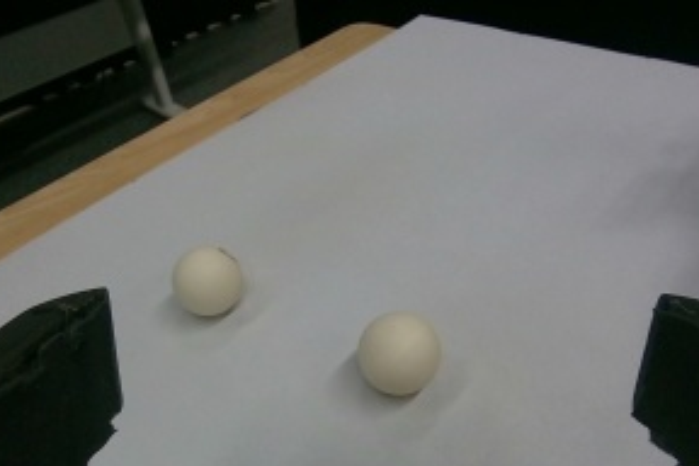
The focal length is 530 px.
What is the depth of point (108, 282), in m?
0.34
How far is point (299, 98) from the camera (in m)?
0.49
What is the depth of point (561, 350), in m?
0.27
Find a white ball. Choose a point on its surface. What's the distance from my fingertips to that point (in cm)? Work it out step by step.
Where the fingertips would meet: at (375, 322), depth ≈ 11.2 cm
White ball: at (401, 345), depth ≈ 23.6 cm
Forward = object depth - fingertip depth = 23.6 - 11.2 = 12.4 cm
Right of the fingertips ≈ 2.3 cm
Down from the fingertips ≈ 1.8 cm
Distance = √(forward² + right² + down²) = √(12.4² + 2.3² + 1.8²) = 12.7 cm
